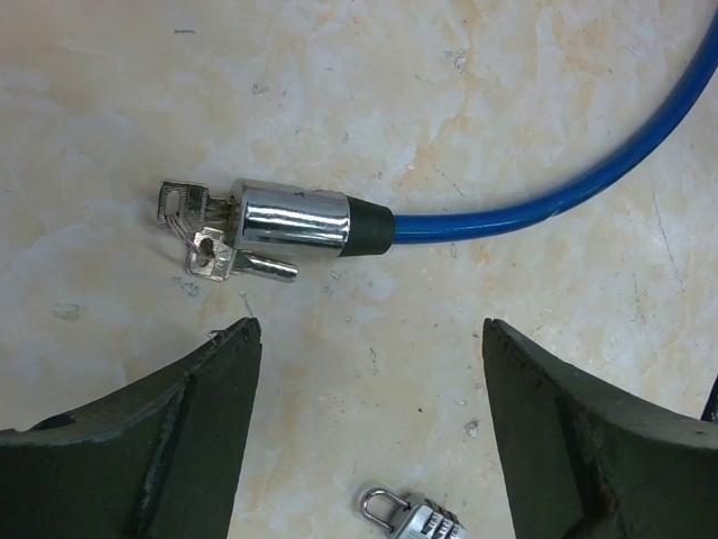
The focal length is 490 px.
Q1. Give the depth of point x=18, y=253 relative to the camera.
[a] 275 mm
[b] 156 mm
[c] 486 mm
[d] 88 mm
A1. [b]

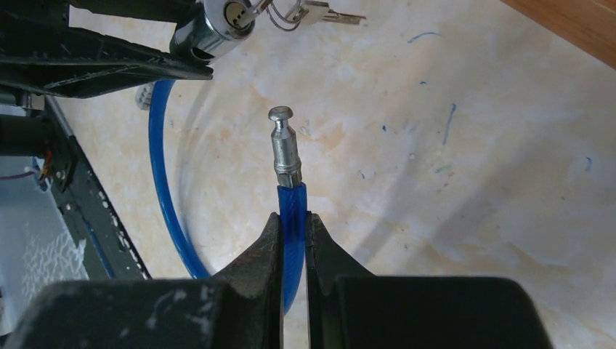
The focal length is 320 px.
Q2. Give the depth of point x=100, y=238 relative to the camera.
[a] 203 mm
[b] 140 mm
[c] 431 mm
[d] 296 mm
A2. [c]

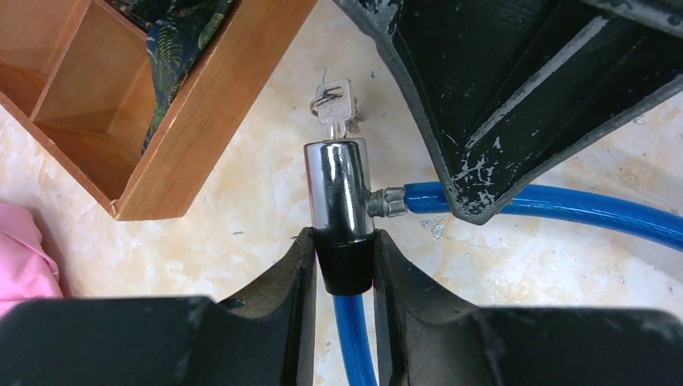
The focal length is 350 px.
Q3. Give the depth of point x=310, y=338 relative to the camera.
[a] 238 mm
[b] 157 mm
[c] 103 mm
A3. [c]

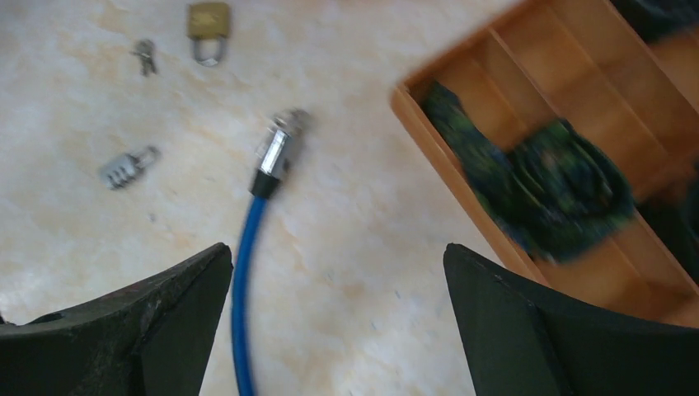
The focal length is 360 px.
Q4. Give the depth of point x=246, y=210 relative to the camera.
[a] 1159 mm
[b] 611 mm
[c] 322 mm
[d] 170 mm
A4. [c]

